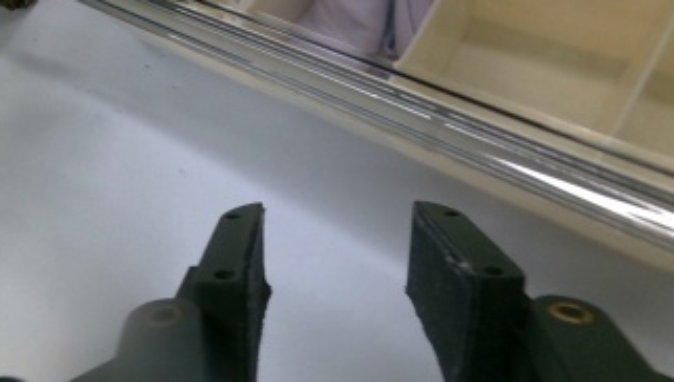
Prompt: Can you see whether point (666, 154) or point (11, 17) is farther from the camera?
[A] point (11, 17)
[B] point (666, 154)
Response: A

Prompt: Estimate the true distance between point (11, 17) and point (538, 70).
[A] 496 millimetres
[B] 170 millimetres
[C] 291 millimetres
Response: C

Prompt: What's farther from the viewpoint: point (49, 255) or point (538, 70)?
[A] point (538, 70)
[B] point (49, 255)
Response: B

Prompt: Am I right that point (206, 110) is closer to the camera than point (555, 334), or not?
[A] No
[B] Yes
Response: A

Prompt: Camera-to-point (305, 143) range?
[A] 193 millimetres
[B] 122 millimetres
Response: A

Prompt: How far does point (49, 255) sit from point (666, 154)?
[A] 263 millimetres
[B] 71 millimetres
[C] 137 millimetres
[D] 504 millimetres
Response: A

